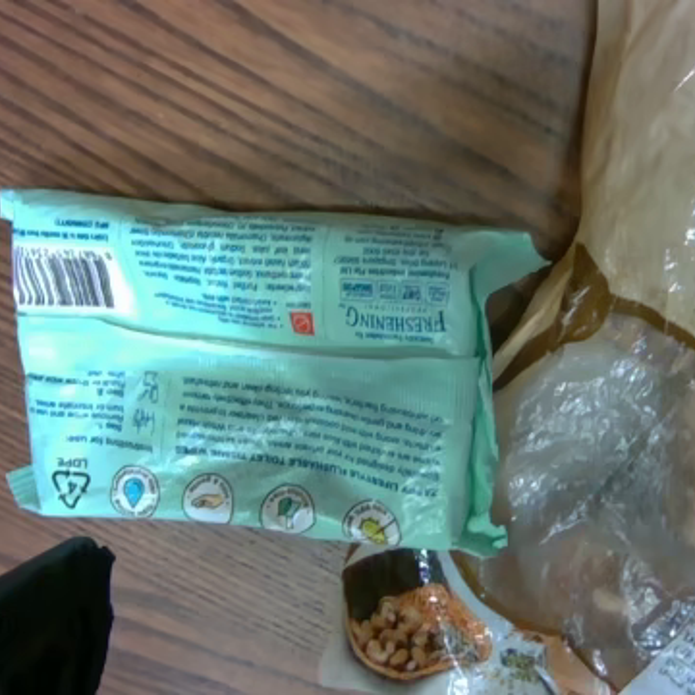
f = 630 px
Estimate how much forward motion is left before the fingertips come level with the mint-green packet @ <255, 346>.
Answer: 4.9 cm
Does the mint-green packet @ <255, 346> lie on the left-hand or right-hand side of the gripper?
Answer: left
